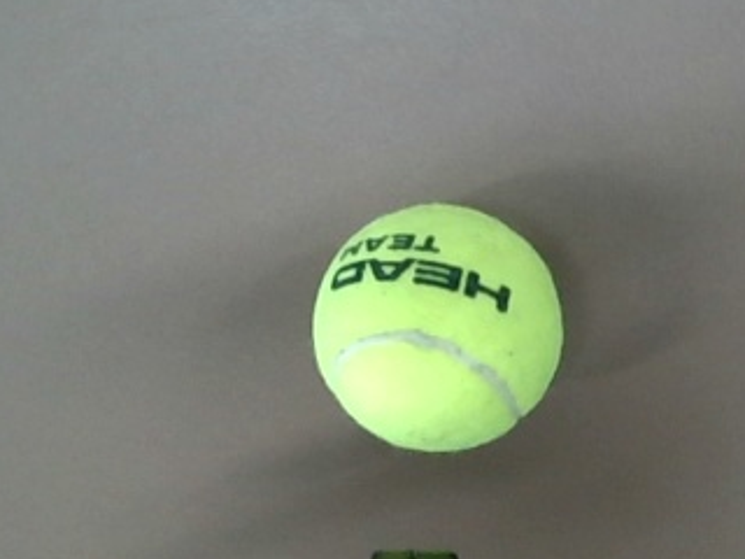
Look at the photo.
open gripper how much for the tennis ball? Tell me briefly. The span of the tennis ball from edge to edge is 6 cm.
Give me the depth of the tennis ball. Tell me briefly. Seen from the camera, the tennis ball lies at a depth of 22 cm.
